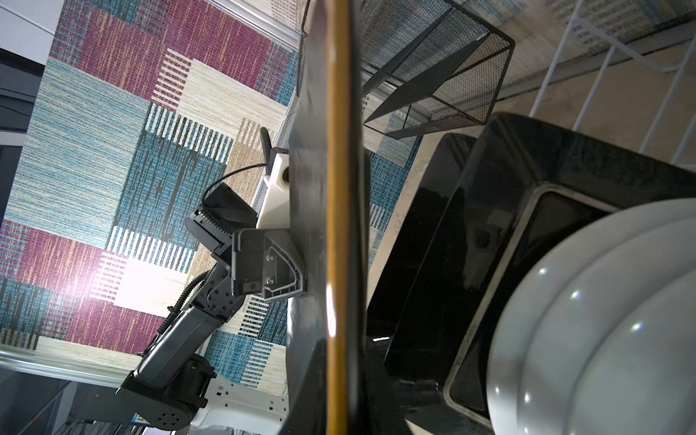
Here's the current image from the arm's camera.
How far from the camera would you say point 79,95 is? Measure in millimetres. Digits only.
600
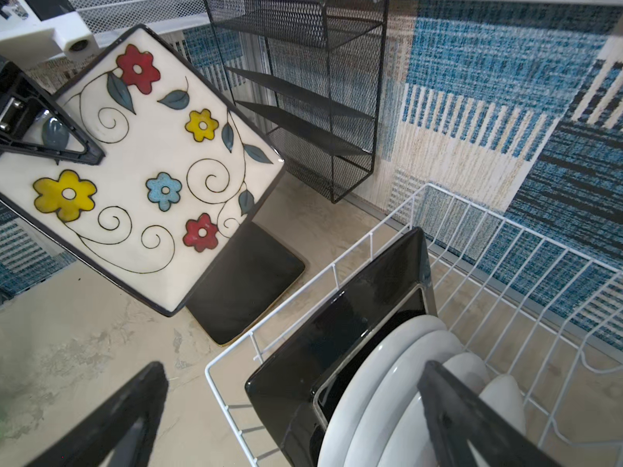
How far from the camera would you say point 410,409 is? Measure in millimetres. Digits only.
200
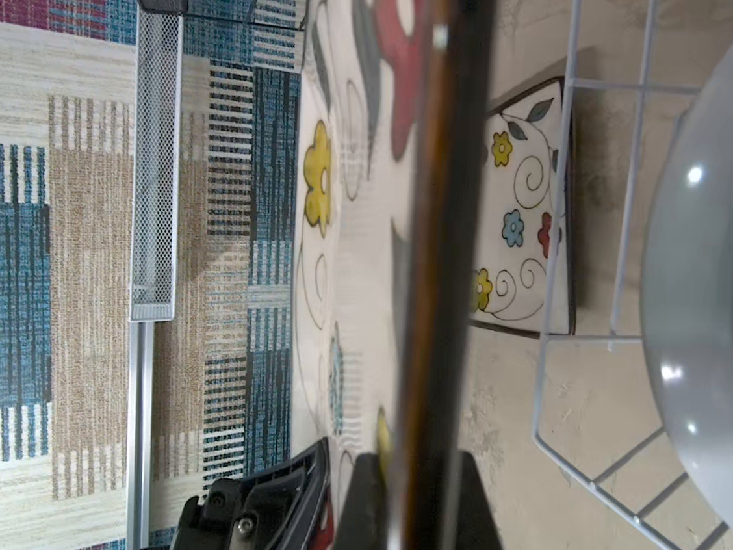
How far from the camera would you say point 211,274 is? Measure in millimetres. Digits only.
710
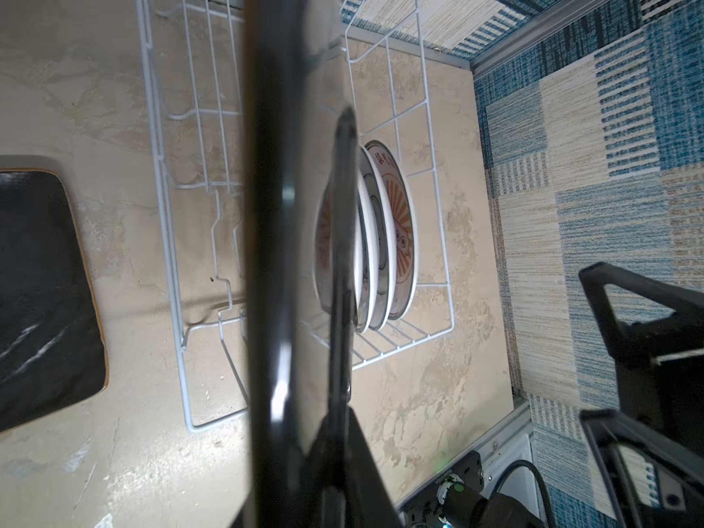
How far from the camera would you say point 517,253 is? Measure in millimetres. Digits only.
716
